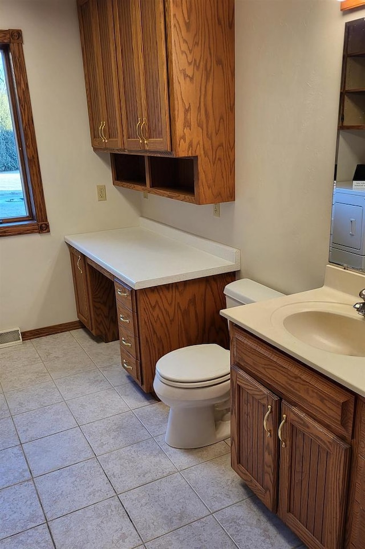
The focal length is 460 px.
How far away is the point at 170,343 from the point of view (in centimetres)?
255

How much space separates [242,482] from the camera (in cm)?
199

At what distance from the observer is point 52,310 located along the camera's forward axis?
11.7ft

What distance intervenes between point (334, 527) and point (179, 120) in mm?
1833

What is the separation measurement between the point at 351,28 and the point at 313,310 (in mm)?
1042

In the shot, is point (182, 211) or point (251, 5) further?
point (182, 211)

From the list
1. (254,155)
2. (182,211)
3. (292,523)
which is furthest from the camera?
(182,211)

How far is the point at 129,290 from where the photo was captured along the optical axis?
8.05 ft

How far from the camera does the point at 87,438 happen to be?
2324mm

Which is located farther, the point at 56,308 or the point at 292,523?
the point at 56,308

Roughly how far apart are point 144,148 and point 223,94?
531 millimetres

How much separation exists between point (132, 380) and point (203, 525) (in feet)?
3.91

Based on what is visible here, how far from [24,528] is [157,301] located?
46.1 inches

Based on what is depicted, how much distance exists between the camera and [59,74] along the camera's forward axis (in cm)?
320

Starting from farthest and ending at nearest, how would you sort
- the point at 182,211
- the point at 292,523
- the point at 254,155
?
the point at 182,211 > the point at 254,155 > the point at 292,523

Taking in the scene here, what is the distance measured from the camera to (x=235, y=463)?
1.87 m

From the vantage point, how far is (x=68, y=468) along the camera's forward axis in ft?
6.95

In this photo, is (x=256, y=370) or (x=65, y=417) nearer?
(x=256, y=370)

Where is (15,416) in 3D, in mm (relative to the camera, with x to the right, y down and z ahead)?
(-923, 784, 2537)

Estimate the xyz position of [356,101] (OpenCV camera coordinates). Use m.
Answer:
(0.64, -0.64, 1.71)

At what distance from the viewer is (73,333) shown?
359cm

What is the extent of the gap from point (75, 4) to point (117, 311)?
213cm

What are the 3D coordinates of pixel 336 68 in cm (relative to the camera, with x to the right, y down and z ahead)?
(59, -79, 177)
